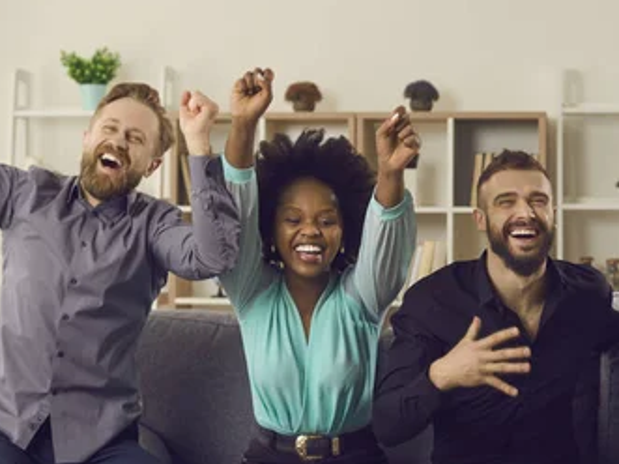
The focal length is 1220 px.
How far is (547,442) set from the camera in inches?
97.9

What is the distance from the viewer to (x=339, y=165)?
275cm

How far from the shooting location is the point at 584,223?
4856 millimetres

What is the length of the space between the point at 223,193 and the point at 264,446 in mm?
534

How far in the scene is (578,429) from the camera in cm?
257

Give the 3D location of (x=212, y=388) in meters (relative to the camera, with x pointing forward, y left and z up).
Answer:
(2.91, 0.23, -0.37)

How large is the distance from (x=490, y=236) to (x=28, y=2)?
3283mm

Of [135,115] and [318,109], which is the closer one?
[135,115]

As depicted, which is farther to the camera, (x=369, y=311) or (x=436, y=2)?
(x=436, y=2)

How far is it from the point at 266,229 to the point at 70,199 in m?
0.43

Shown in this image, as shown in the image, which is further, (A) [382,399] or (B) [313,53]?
(B) [313,53]

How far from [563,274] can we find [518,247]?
18cm

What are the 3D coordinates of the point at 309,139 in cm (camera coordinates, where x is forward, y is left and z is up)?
(275, 0, 21)

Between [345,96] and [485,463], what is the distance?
275cm

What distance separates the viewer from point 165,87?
5.11 metres

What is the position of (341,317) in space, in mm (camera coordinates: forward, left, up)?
(2577, -67, -179)

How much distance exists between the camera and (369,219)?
2.50 metres

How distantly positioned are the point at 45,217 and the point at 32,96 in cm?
272

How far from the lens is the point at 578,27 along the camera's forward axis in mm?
4878

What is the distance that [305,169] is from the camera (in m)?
2.73

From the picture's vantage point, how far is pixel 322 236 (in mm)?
2598
